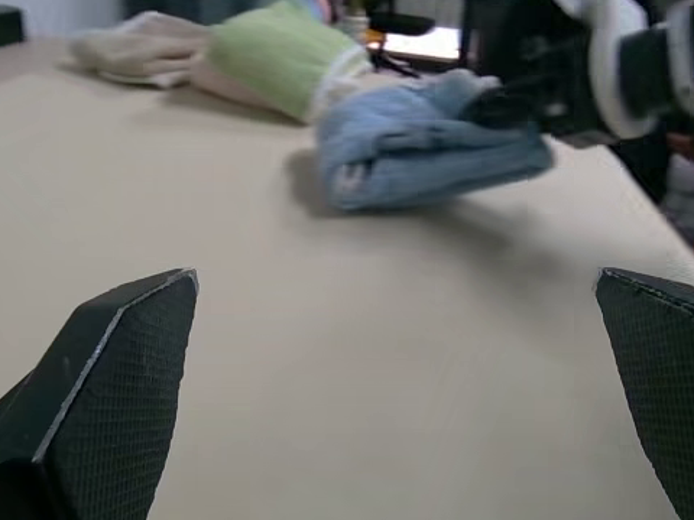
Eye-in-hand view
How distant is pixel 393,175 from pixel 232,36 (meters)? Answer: 0.250
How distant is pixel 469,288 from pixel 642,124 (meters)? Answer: 0.124
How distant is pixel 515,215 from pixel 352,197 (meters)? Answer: 0.113
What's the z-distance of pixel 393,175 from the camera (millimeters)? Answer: 358
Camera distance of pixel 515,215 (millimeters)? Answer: 384
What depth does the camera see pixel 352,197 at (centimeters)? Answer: 35.9
